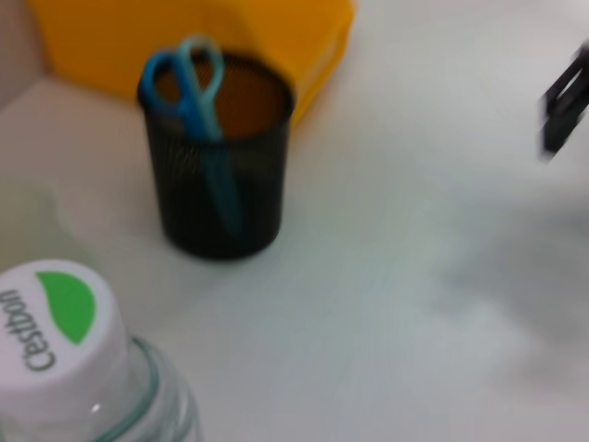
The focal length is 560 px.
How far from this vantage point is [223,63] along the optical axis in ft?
1.09

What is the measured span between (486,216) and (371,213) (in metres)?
0.08

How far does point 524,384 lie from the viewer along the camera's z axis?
0.31 metres

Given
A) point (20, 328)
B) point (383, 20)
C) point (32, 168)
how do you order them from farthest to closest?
point (383, 20), point (32, 168), point (20, 328)

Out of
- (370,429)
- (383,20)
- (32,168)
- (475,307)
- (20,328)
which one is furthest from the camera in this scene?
(383,20)

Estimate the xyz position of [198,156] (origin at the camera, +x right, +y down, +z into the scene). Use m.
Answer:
(-0.048, -0.032, 0.285)

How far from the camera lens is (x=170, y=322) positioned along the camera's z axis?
31.9 centimetres

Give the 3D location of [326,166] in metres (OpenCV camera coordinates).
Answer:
(0.024, -0.041, 0.421)

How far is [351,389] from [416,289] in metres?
0.08

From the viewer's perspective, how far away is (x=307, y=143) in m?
0.44

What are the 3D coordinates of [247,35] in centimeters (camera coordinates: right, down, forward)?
(-2.9, -11.3, 34.6)

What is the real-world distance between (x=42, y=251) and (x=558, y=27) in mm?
559

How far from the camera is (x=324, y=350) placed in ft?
1.03

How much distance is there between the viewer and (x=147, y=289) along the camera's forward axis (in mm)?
332

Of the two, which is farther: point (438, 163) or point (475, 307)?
point (438, 163)

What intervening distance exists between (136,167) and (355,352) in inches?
7.96

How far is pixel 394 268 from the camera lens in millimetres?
359

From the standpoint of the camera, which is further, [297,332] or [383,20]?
[383,20]

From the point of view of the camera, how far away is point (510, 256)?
37.5cm

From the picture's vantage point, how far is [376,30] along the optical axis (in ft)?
1.88

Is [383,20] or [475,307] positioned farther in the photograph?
[383,20]

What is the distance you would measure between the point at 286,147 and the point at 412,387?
0.485 feet

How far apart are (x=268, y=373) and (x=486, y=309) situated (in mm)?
138
